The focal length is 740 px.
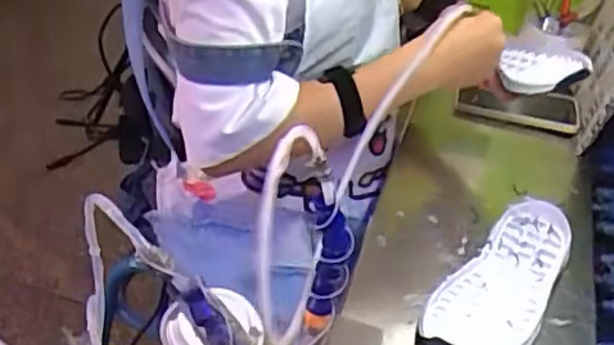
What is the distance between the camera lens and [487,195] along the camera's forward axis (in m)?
1.437

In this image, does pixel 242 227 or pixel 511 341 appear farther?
pixel 242 227

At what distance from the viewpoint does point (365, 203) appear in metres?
0.968

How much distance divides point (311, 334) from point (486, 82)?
331 mm

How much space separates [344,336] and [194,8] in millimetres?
331

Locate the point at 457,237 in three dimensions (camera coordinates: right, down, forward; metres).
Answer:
(0.166, 0.072, 0.814)

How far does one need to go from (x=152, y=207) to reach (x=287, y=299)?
210 millimetres

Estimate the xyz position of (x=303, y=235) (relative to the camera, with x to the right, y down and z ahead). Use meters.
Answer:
(-0.004, 0.081, 0.950)

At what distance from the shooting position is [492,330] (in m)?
0.708

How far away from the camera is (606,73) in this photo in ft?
3.431

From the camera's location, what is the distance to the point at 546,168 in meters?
1.371

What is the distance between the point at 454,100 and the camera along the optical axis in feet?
3.494

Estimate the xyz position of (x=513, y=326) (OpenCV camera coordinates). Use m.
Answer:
(0.199, 0.149, 0.714)

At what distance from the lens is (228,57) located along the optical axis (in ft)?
2.212

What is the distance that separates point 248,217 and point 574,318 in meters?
0.376

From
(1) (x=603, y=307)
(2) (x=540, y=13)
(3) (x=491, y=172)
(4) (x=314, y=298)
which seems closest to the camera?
(4) (x=314, y=298)

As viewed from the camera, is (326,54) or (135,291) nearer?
(326,54)

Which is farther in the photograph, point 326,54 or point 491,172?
point 491,172

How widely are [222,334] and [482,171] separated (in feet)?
3.204

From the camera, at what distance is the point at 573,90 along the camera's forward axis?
3.681 ft

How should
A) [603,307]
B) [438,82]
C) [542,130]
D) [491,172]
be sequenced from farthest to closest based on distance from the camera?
[491,172] > [542,130] > [603,307] > [438,82]

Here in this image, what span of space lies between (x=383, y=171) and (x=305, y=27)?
290mm

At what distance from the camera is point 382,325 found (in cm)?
70.2
